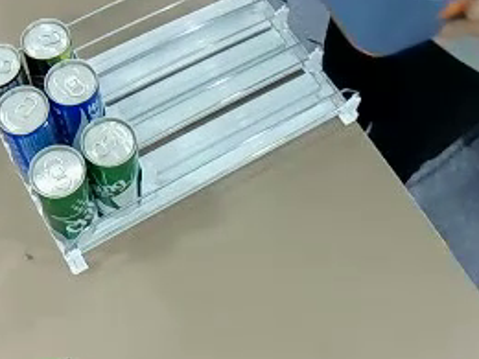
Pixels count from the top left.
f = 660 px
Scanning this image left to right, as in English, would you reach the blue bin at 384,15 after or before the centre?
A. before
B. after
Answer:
B
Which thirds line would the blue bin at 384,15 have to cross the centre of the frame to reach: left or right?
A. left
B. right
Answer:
A
